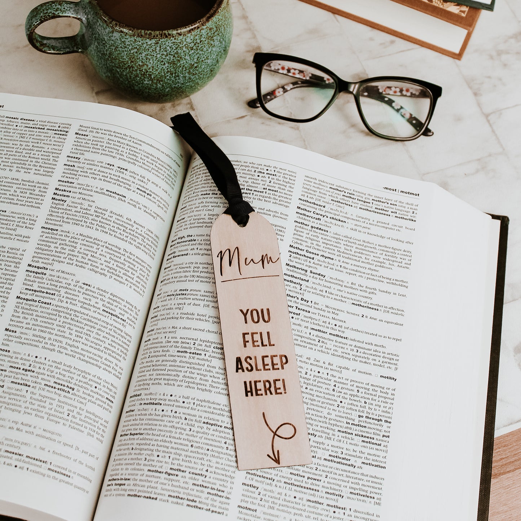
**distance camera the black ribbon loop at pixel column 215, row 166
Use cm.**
around 49.6 centimetres

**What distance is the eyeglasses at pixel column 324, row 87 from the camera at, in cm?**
around 56.3 centimetres

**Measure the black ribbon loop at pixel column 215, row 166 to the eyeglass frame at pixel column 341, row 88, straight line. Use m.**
around 0.123 metres

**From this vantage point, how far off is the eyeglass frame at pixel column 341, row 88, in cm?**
around 55.2 centimetres

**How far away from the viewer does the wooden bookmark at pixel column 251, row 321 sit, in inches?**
around 18.4 inches

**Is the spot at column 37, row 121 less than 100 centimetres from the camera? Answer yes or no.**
yes

